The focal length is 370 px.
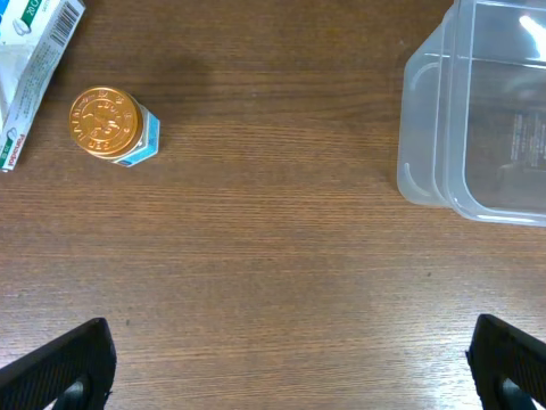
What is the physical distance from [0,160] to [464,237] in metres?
0.325

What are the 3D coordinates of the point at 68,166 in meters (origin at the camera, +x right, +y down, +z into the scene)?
(-0.141, -0.026, 0.264)

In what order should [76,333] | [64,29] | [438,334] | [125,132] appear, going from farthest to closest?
[438,334]
[64,29]
[125,132]
[76,333]

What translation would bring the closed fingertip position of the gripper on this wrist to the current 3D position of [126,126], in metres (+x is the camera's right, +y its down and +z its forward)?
(-0.087, -0.078, 0.119)

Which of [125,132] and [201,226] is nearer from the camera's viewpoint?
[125,132]

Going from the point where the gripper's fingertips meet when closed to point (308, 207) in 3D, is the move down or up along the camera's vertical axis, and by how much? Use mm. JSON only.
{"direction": "up", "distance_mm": 32}

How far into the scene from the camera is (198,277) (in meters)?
0.267

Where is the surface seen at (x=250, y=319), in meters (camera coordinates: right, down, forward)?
(-0.015, 0.083, 0.268)

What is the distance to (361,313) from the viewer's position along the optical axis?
0.271 meters

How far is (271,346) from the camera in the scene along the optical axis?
0.269 m

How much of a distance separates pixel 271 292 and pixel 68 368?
19.6 centimetres

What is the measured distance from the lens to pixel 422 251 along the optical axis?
0.272m

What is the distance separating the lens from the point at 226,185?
0.268 metres

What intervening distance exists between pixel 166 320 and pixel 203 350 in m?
0.033

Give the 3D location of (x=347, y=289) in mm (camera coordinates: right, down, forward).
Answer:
(56, 63, 270)

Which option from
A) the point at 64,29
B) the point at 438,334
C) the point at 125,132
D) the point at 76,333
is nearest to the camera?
the point at 76,333

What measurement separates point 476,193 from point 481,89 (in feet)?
0.262

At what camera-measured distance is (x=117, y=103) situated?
0.697 feet

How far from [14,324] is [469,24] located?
334 millimetres

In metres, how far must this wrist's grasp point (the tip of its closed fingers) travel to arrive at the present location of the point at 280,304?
0.178

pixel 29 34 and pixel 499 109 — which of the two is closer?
pixel 29 34

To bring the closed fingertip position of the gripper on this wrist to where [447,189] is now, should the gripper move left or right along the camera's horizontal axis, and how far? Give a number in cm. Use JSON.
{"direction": "right", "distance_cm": 8.0}

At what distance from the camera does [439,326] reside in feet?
0.895

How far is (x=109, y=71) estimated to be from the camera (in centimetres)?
26.5

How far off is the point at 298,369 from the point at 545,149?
0.836 ft

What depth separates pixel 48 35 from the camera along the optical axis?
0.241 m

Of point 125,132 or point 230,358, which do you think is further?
point 230,358
